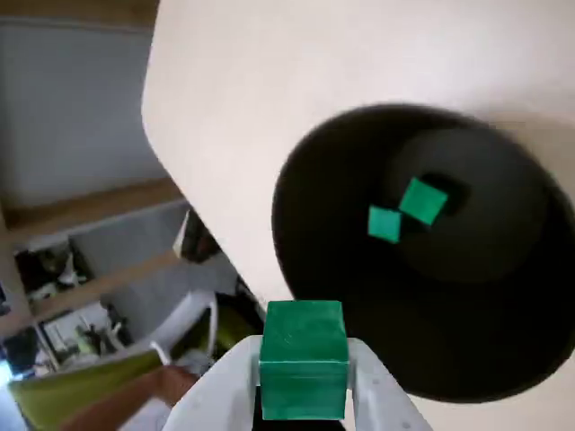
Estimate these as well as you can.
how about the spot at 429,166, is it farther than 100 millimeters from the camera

Yes

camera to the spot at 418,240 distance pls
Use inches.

Approximately 8.2 inches

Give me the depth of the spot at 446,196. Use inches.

Approximately 6.9 inches

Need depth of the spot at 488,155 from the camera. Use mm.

Approximately 169 millimeters

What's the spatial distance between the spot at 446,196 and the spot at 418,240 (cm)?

Approximately 4.1 centimeters

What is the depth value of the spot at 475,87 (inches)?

Approximately 6.2 inches

